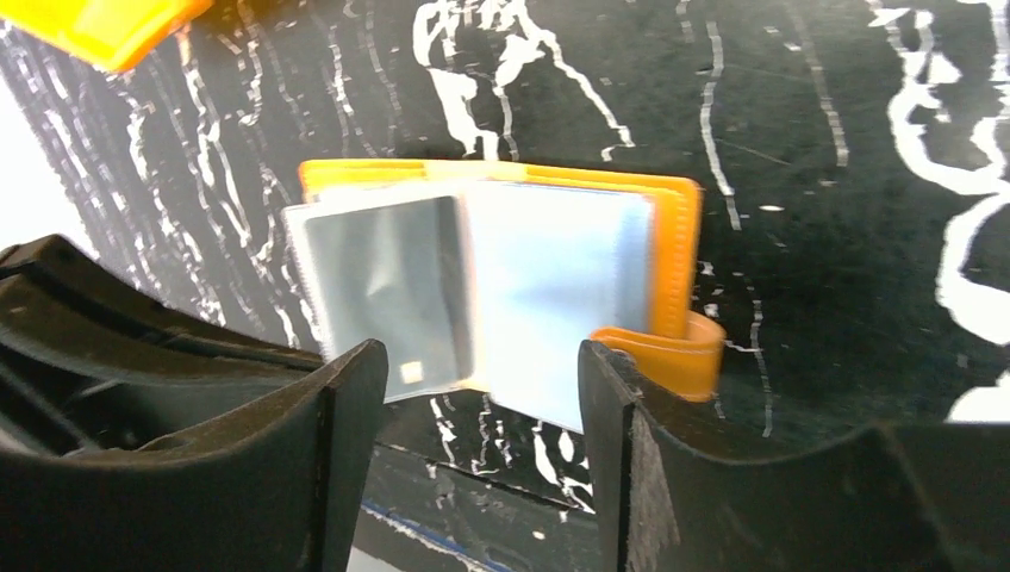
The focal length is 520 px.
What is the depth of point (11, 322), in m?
0.14
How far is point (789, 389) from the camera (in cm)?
15.4
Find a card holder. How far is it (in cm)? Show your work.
Position in the image: (478, 261)
Endpoints: (302, 274), (689, 309)
Apparent span = √((689 - 302)² + (309 - 274)²) = 389 px
True span ≈ 13.0 cm
Distance from the camera = focal length · true span / apparent span = 520 · 13.0 / 389 = 17.4 cm
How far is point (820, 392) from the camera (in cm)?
14.9
